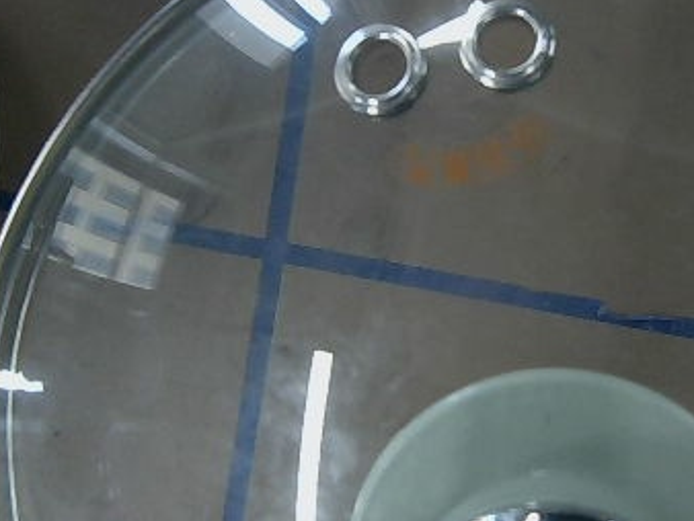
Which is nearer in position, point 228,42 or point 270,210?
point 228,42

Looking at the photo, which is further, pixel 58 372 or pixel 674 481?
pixel 58 372

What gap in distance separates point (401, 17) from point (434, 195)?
200 millimetres

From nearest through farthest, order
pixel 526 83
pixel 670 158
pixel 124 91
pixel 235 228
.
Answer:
pixel 124 91 → pixel 526 83 → pixel 670 158 → pixel 235 228

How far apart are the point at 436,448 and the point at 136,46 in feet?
0.323

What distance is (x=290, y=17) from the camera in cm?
20.0

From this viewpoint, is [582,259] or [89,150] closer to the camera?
[89,150]

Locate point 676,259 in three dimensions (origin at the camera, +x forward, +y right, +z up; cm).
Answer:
(41.1, 14.7, 0.1)

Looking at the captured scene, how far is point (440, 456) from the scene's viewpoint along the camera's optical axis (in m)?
0.149

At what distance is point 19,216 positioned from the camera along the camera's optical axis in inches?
7.70

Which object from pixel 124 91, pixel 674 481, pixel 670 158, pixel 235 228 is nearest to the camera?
pixel 674 481

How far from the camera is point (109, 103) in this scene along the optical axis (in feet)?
0.643

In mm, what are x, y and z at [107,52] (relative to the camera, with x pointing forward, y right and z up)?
(444, -106, 93)

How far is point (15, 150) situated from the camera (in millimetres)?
460

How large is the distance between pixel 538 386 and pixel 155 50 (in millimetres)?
101

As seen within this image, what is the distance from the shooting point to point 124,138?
0.201 meters

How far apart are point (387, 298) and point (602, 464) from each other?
0.264 metres

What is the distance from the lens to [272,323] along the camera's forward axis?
42.3cm

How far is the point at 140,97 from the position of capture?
7.79 inches

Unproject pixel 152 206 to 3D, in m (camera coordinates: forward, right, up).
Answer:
(0.212, -0.041, 0.012)

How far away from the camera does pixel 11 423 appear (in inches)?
8.15
